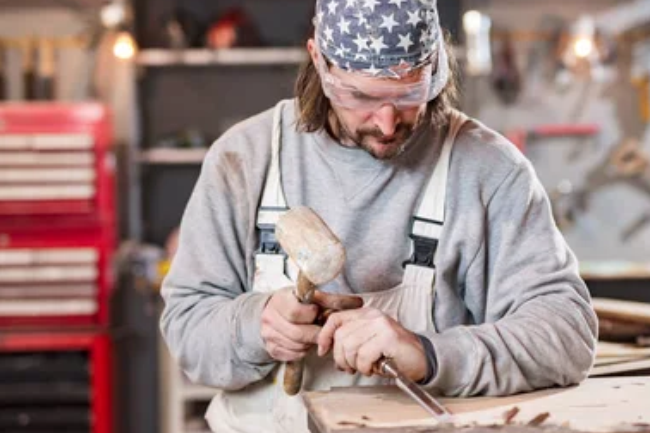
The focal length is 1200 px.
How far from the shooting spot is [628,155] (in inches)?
219

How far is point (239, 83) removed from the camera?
559cm

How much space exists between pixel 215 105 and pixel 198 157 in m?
0.37

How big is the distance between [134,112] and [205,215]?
3.50 metres

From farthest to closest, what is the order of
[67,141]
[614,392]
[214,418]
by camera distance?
[67,141], [214,418], [614,392]

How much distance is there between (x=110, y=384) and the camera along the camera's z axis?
5027 mm

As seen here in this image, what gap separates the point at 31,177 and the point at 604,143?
260 centimetres

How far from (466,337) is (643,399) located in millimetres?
282

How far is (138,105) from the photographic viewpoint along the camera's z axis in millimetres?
5568

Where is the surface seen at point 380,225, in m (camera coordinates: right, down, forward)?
(0.10, 0.02, 2.04)

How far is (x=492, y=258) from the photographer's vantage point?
2.01 metres

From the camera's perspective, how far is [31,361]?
16.2 ft

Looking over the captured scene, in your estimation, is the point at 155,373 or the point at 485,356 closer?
the point at 485,356

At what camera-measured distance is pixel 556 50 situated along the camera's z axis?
5.55 meters

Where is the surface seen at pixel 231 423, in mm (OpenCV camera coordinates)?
(-163, 362, 2107)

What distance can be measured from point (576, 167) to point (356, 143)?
12.2 ft

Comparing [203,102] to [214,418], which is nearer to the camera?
[214,418]

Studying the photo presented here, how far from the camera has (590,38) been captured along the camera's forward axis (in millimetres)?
5395

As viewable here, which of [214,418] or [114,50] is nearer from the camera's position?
[214,418]

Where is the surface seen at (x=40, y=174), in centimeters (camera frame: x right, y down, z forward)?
(-115, -17, 490)

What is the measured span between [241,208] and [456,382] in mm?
523

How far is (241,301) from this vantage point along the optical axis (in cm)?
193

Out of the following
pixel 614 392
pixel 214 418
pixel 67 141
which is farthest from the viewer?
pixel 67 141
